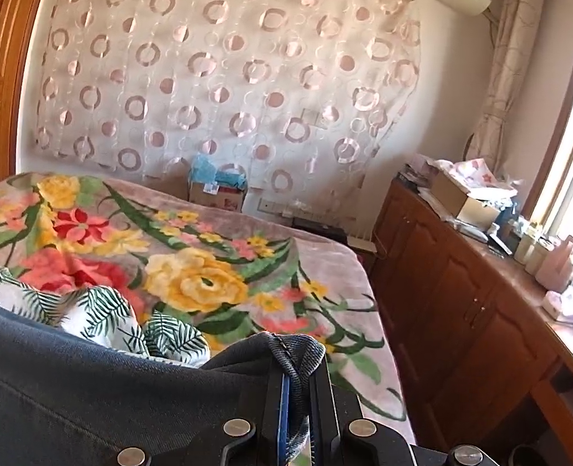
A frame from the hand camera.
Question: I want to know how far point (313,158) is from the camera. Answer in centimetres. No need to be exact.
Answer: Roughly 192cm.

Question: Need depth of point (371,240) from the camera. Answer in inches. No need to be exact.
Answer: Roughly 83in from the viewpoint.

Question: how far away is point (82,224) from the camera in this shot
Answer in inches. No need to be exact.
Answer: About 38in from the camera.

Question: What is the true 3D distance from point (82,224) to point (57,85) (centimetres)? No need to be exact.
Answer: I'd say 132cm.

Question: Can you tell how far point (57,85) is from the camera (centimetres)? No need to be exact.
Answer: Somewhere near 162cm.

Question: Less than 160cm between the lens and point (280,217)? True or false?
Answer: False

